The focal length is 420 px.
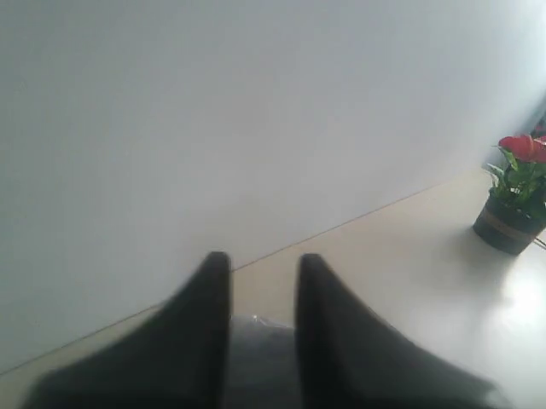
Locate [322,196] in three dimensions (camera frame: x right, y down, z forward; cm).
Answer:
(8.5, 1.9, 70.6)

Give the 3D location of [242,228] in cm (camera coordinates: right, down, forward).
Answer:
(-4.2, 6.4, 62.1)

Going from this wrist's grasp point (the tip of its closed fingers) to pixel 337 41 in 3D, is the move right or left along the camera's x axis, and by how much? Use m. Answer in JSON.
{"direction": "right", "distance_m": 0.074}

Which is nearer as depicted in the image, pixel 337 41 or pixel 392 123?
pixel 337 41

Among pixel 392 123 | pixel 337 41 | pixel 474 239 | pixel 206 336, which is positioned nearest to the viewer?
pixel 206 336

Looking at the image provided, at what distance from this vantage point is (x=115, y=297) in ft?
1.79

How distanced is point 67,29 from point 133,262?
29.9cm

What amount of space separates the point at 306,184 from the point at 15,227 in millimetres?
396

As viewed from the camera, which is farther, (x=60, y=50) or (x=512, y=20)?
(x=512, y=20)

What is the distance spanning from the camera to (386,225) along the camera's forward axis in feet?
3.10

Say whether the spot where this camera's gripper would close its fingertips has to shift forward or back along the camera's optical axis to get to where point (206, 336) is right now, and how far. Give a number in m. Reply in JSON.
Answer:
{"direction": "back", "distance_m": 0.045}

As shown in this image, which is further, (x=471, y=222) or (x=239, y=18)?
(x=471, y=222)

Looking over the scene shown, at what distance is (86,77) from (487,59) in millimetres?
691

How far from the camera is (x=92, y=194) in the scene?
411 millimetres

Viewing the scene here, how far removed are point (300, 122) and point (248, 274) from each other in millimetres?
458

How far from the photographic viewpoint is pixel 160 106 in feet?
1.29

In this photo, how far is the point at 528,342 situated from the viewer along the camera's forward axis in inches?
28.97

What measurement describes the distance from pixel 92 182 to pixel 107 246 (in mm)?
105

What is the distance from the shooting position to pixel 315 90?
51.9cm

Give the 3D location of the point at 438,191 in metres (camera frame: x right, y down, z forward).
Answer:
(0.464, 0.016, 1.168)

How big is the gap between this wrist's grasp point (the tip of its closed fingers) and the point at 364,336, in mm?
52

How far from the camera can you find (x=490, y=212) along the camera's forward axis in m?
0.95

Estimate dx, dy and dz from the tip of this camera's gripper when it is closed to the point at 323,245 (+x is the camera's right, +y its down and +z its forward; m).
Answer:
(0.101, 0.087, 0.702)

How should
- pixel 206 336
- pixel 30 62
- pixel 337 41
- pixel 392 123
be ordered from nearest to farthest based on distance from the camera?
1. pixel 206 336
2. pixel 30 62
3. pixel 337 41
4. pixel 392 123

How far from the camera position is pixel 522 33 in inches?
30.66

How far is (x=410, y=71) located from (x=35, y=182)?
516 millimetres

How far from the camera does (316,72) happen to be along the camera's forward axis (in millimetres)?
497
